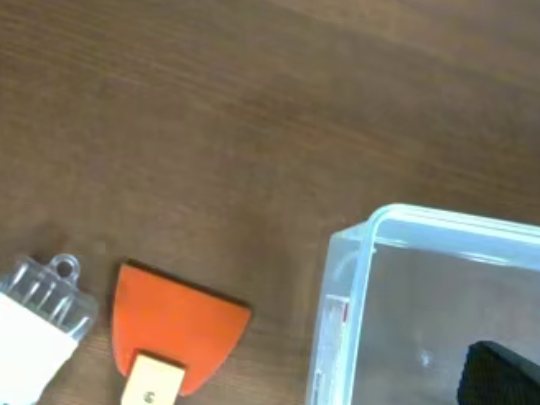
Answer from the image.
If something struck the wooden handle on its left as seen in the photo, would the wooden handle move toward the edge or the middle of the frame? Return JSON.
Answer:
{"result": "the middle"}
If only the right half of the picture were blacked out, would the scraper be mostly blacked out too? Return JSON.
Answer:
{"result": "no"}
